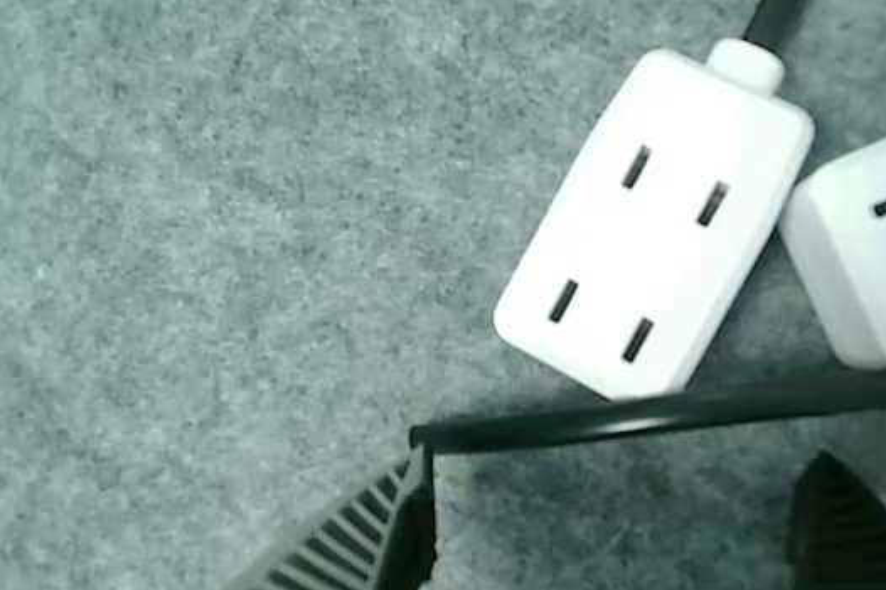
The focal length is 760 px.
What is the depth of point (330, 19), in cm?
13.8
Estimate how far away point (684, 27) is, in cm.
12.7
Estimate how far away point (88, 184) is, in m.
0.146
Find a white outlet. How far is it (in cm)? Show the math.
Position in the image: (657, 245)
Edge pixels: (573, 162), (753, 262)
Apparent span = sqrt((753 - 573)^2 + (262 - 162)^2) = 206 px
Physical span: about 2.9 cm
Distance from the camera = focal length * physical span / apparent span = 760 * 2.9 / 206 = 10.7 cm
